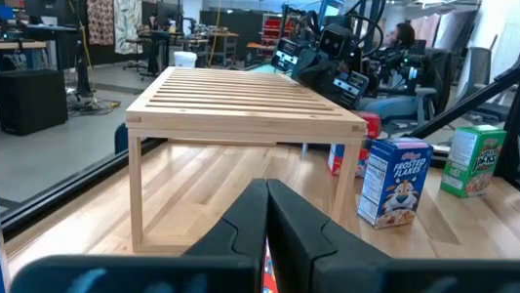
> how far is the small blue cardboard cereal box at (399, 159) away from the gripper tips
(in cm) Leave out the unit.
35.9
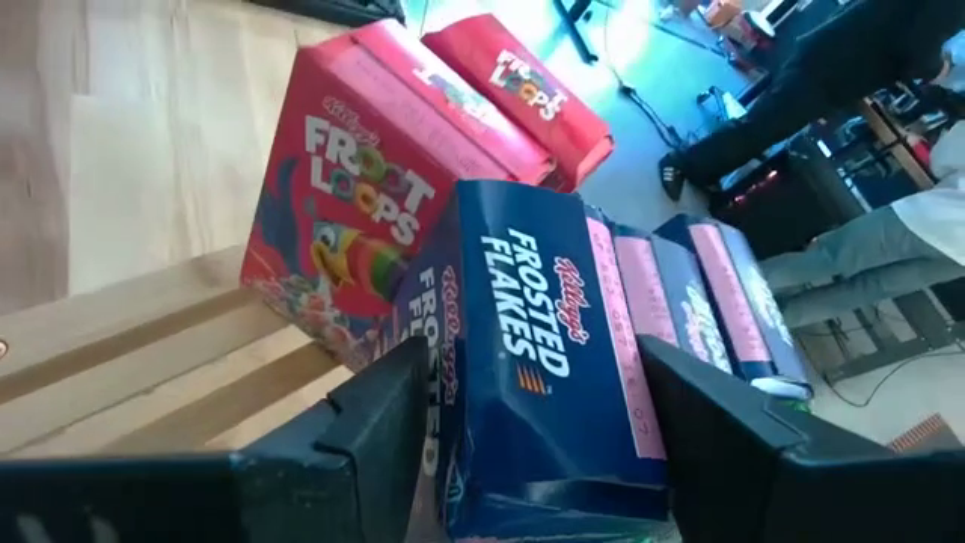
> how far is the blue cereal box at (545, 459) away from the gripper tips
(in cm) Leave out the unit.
3.5
